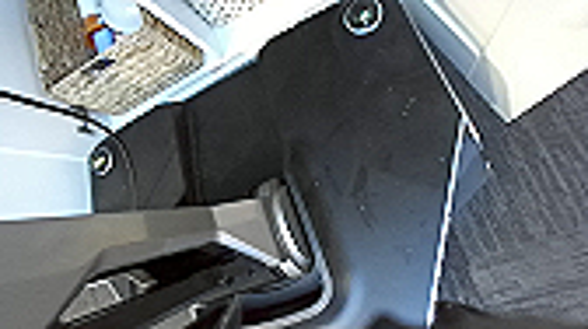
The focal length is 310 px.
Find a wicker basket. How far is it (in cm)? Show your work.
Location: (106, 82)
Opposite edges: (36, 49), (189, 72)
Span in pixels = √((189 − 36)² + (72 − 49)²) = 155 px
Actual span ≈ 35.3 cm
Depth = focal length × actual span ÷ span in pixels = 310 × 35.3 ÷ 155 = 70.6 cm
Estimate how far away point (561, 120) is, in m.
0.570
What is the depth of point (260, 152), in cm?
50.3
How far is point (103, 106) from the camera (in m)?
0.767
